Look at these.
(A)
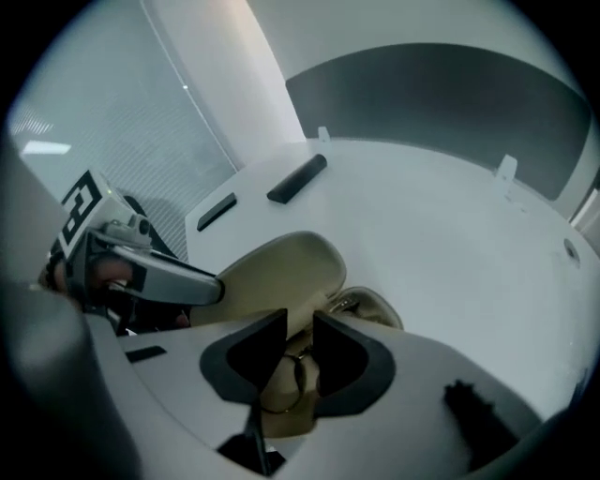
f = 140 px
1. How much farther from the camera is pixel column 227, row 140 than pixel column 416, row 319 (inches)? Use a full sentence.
In this image, pixel column 227, row 140 is behind pixel column 416, row 319 by roughly 17.2 in.
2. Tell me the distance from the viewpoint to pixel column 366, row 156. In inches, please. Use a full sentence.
The camera is separated from pixel column 366, row 156 by 12.1 in.
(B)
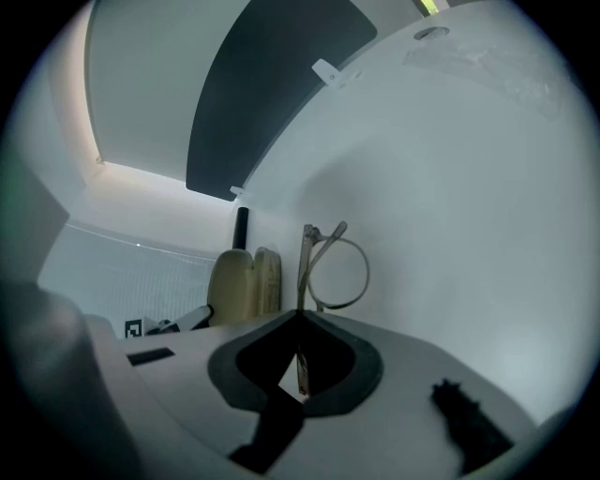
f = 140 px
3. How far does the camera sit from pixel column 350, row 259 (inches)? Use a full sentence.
Pixel column 350, row 259 appears at a camera distance of 5.4 in.
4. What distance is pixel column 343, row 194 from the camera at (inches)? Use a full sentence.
From the lens, pixel column 343, row 194 is about 6.1 in away.
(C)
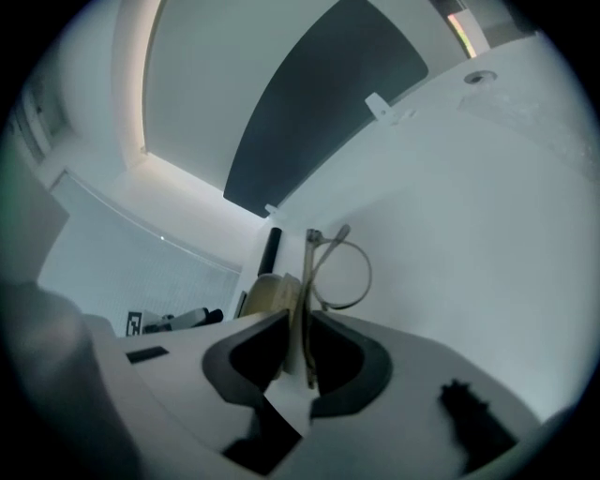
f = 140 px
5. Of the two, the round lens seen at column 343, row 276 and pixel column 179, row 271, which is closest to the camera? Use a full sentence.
Of the round lens seen at column 343, row 276 and pixel column 179, row 271, the one in front from the camera's view is the round lens seen at column 343, row 276.
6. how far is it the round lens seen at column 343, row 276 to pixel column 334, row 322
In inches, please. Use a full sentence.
As the crow flies, the round lens seen at column 343, row 276 to pixel column 334, row 322 is 4.4 in.
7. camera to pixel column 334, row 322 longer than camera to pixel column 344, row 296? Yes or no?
No.
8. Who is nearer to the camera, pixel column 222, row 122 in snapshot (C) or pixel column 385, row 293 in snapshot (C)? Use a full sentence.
Between pixel column 222, row 122 in snapshot (C) and pixel column 385, row 293 in snapshot (C), the one more in the foreground is pixel column 385, row 293 in snapshot (C).
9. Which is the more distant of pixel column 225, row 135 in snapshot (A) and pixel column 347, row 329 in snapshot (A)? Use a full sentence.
As for pixel column 225, row 135 in snapshot (A) and pixel column 347, row 329 in snapshot (A), the farther away is pixel column 225, row 135 in snapshot (A).
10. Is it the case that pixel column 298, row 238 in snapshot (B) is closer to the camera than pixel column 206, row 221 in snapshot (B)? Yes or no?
Yes.
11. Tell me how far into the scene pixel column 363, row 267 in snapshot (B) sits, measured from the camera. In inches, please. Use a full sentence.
The distance between the lens and pixel column 363, row 267 in snapshot (B) is 4.9 in.
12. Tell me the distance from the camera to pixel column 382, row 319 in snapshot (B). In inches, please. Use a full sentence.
Relative to the camera, pixel column 382, row 319 in snapshot (B) sits at a depth of 3.9 in.
